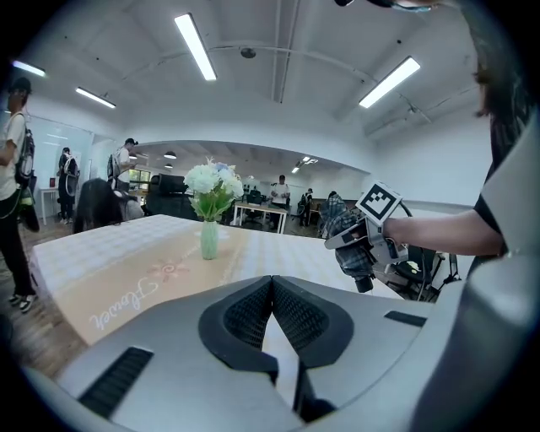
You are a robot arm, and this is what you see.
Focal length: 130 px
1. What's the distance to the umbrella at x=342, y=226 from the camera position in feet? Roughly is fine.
From where the picture was taken, the umbrella at x=342, y=226 is about 1 foot away.
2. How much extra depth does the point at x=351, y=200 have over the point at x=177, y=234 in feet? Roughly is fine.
The difference in camera distance, the point at x=351, y=200 minus the point at x=177, y=234, is 11 feet.
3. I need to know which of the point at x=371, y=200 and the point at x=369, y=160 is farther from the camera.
Comparing the point at x=371, y=200 with the point at x=369, y=160, the object at greater depth is the point at x=369, y=160.
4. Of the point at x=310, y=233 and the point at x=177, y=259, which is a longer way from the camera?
For the point at x=310, y=233 versus the point at x=177, y=259, the deeper object is the point at x=310, y=233.
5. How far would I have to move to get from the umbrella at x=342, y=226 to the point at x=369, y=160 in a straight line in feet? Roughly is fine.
The actual distance between the umbrella at x=342, y=226 and the point at x=369, y=160 is close to 14 feet.
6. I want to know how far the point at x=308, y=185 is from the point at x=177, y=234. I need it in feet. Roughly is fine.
The Euclidean distance from the point at x=308, y=185 to the point at x=177, y=234 measures 18 feet.
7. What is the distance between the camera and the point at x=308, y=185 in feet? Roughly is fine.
The point at x=308, y=185 lies at roughly 18 feet from the camera.
